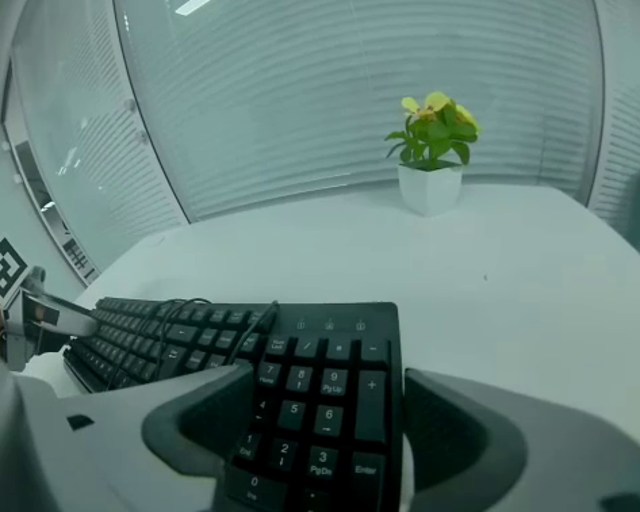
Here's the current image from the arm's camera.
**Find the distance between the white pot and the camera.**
9.5 inches.

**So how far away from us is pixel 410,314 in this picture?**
6.1 inches.

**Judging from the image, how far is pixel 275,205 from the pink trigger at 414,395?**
No pink trigger in view, so I can't say.

